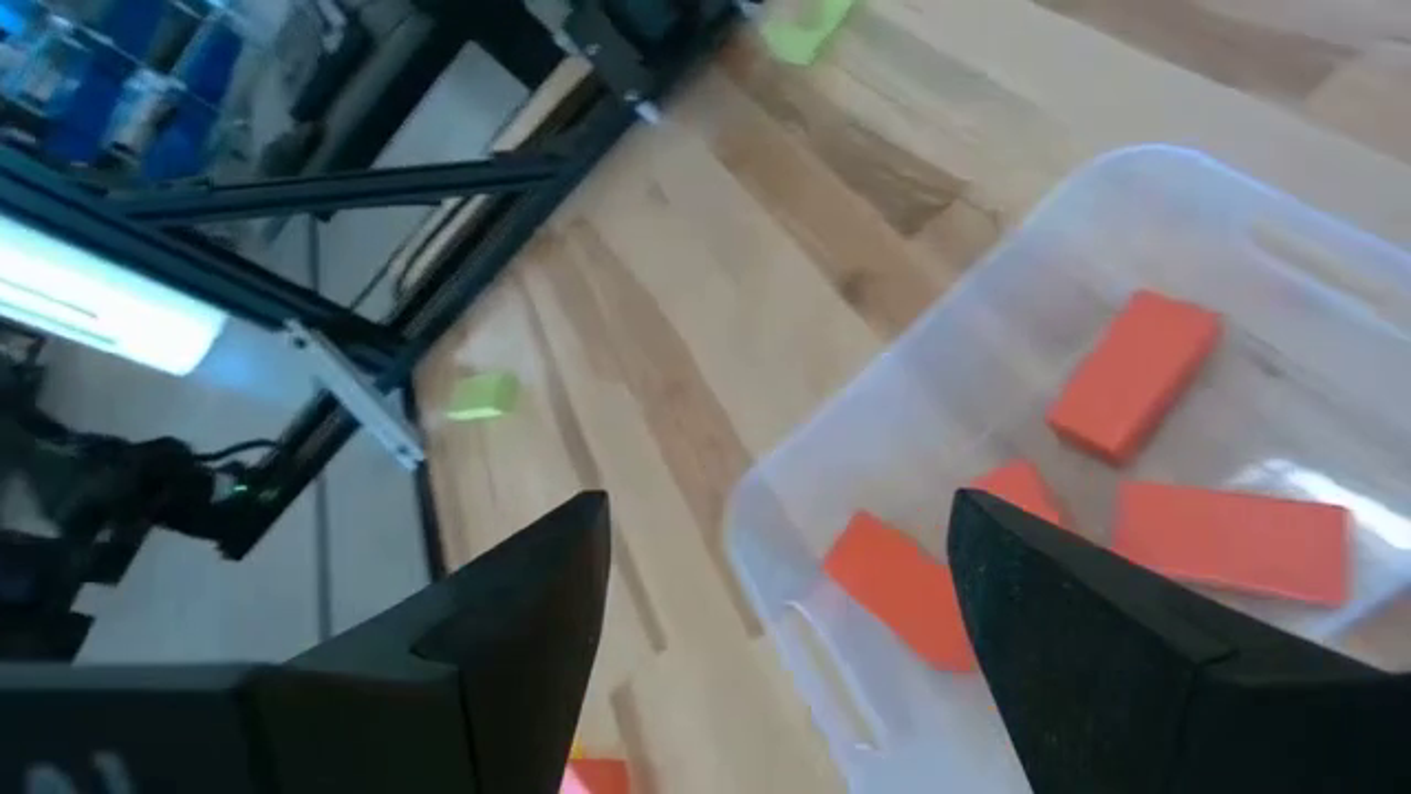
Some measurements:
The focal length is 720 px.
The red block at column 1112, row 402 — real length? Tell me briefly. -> 64mm end to end.
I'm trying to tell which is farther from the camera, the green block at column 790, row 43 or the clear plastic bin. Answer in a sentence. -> I'd go with the green block.
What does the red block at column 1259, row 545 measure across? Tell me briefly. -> About 29mm across.
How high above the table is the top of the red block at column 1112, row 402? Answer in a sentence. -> Its top is 21mm up.
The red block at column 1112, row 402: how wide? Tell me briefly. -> Looks like 32mm.
